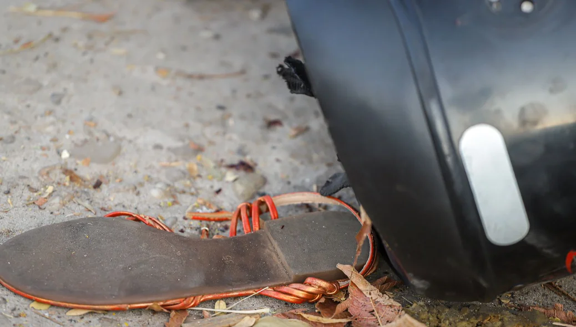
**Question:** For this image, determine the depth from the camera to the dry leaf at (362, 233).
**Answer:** 51.7 cm

